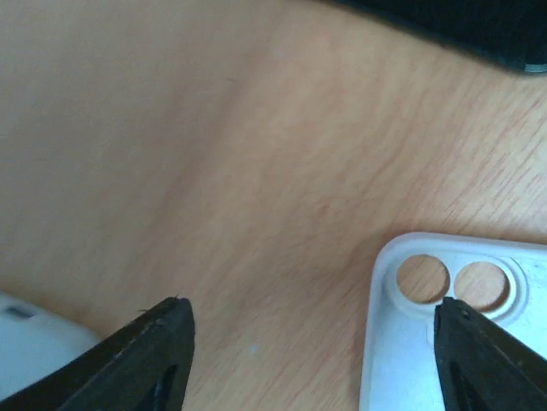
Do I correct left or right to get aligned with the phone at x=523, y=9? right
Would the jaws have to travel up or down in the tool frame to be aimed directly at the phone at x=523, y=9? up
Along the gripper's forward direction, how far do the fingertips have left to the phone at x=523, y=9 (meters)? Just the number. 0.046
